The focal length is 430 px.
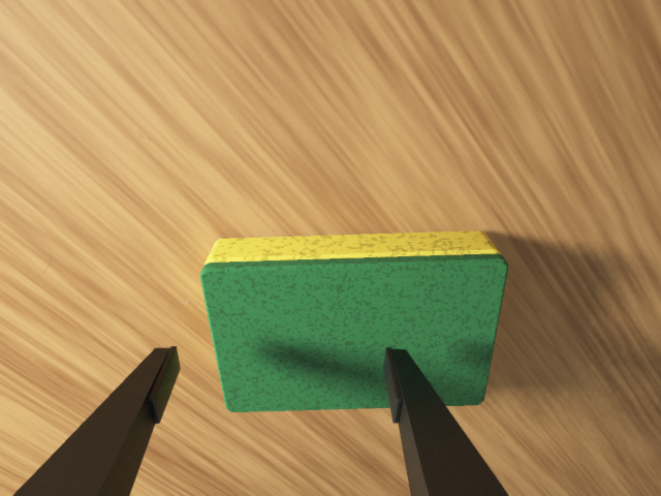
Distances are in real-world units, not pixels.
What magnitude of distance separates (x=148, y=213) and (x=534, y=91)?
0.477ft

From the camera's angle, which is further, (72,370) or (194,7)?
(72,370)

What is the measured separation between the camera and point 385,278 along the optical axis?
5.90 inches

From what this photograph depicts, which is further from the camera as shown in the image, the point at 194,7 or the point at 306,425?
the point at 306,425

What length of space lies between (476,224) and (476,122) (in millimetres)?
40

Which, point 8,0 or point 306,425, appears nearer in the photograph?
point 8,0

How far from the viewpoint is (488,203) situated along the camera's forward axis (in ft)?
0.541

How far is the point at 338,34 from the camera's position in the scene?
0.453 ft

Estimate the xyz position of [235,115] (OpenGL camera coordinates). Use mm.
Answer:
(-33, 46, -149)

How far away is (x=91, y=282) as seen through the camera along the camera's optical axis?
7.07 inches

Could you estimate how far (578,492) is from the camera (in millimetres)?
247

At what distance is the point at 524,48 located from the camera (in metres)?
0.140

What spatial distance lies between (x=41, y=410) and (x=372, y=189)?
0.639 feet

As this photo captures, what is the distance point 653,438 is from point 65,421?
302 millimetres

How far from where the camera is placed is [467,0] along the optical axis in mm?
134

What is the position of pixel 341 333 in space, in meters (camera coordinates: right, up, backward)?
(0.004, -0.032, -0.161)

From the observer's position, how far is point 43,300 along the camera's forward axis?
7.22 inches
